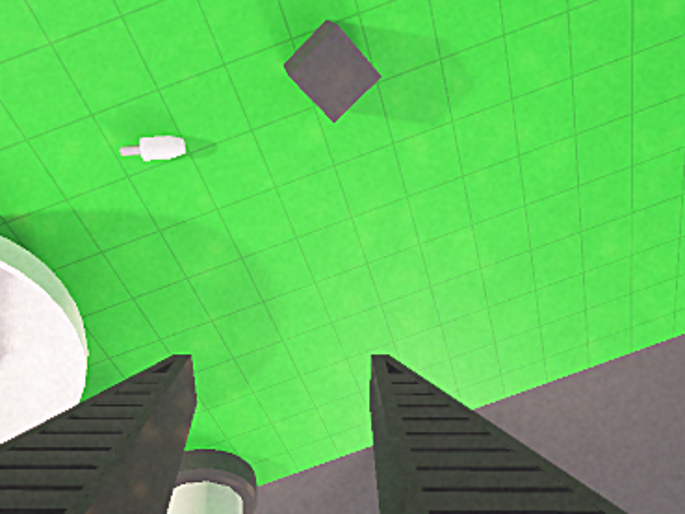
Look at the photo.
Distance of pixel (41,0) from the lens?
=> 8.2 in
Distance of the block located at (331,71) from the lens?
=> 8.7 in
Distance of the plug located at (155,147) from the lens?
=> 9.5 in
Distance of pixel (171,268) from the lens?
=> 11.4 in
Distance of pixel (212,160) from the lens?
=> 10.3 in
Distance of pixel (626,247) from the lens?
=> 13.9 in
